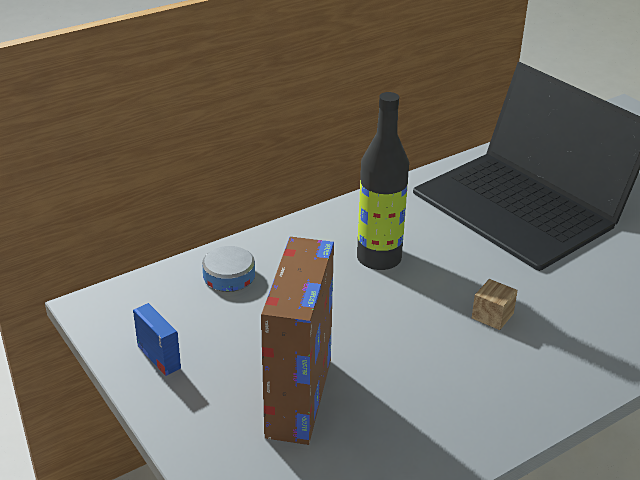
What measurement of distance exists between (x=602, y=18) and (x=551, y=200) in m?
3.19

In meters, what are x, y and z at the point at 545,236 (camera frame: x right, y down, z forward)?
(0.389, -0.006, 1.660)

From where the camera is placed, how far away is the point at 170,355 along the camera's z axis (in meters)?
1.37

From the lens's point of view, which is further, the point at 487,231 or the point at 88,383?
the point at 88,383

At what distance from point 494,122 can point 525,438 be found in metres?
1.30

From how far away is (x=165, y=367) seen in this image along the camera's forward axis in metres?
1.38

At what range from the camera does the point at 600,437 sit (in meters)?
2.45

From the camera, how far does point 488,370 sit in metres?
1.41

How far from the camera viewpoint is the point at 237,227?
2.13m

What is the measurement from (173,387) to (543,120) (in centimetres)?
86.2

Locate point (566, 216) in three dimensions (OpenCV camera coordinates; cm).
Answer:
(43.8, -4.2, 170.9)

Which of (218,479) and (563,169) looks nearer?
(218,479)

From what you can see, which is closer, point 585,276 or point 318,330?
point 318,330

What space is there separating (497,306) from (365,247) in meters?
0.25

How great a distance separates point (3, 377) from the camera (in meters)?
2.59

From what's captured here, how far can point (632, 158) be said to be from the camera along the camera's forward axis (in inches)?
65.25

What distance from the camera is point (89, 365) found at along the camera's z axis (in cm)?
140.2
